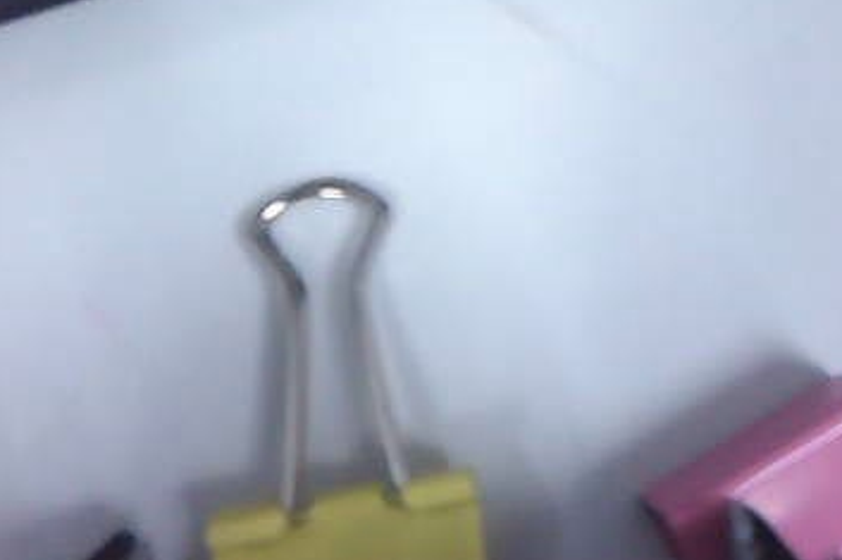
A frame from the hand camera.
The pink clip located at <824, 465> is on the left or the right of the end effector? right
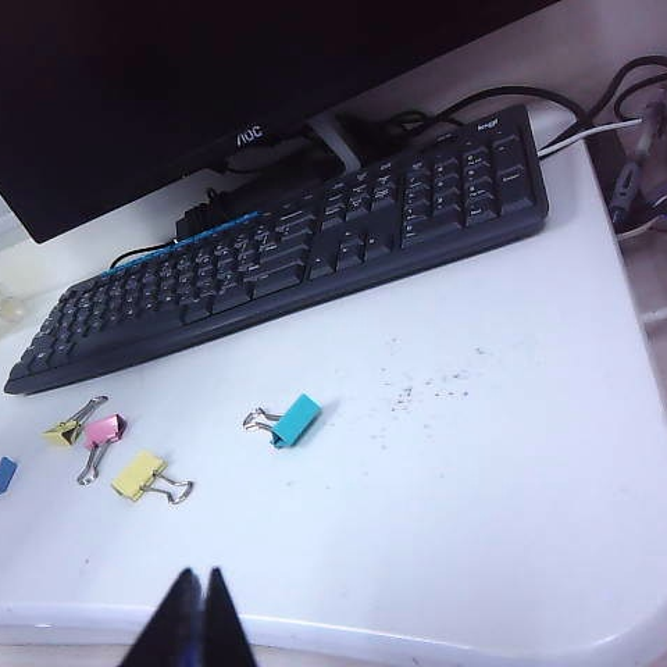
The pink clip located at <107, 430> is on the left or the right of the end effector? left
